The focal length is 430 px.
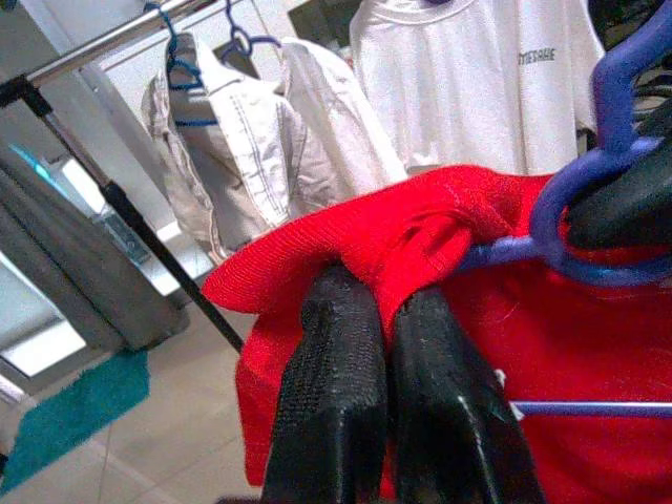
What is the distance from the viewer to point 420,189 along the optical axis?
87mm

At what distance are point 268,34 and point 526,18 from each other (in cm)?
55.7

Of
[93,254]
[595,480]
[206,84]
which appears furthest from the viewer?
[93,254]

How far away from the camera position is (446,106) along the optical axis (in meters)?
0.68

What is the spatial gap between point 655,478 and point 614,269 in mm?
72

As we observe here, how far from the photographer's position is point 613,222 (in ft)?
0.29

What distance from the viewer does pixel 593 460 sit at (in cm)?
12.6

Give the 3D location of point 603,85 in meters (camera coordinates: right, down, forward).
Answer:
(0.055, -0.035, 0.088)

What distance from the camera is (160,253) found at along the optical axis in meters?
0.65

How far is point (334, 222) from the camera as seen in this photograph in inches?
3.31

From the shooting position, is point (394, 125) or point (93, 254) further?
point (93, 254)

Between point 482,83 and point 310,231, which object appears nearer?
point 310,231

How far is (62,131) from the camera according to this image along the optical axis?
54.5cm

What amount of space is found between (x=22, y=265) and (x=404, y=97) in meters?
1.13

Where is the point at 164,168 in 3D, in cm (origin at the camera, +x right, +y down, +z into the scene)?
(-29.7, -14.0, 70.7)

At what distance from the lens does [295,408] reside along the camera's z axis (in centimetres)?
6.0

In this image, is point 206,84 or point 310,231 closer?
point 310,231

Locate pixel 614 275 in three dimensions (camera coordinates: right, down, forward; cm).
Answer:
(6.5, 0.6, 9.9)

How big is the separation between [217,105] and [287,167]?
4.56 inches

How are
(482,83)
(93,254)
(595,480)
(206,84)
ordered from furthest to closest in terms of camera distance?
(93,254), (482,83), (206,84), (595,480)

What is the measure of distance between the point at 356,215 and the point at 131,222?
61.1 cm

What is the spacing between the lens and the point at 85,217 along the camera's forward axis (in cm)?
117.2

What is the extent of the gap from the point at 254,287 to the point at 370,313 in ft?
0.13
